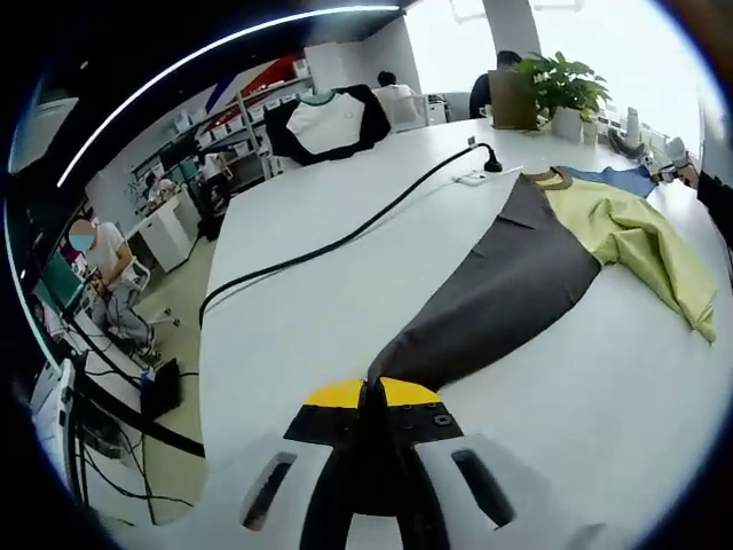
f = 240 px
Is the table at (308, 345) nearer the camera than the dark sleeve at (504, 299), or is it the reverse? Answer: The dark sleeve.
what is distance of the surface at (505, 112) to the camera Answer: Approx. 67.4 centimeters.
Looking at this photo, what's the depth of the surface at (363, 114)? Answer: Approx. 81.6 centimeters.
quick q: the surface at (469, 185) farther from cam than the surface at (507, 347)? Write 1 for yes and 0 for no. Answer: 1
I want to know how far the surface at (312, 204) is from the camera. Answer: Approx. 43.4 centimeters.
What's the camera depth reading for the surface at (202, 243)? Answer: Approx. 260.8 centimeters.
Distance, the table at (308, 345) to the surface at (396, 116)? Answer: Approx. 265.2 centimeters.
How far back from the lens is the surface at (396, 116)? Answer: Approx. 218.2 centimeters.
